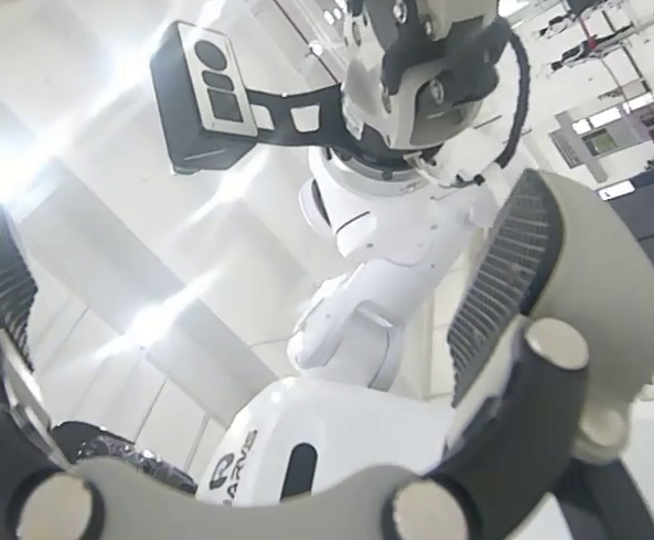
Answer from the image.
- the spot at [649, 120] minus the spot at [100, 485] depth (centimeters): 532
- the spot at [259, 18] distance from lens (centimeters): 671
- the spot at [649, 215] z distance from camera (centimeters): 484
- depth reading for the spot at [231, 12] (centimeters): 638
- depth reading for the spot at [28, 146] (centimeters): 462
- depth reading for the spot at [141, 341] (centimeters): 564
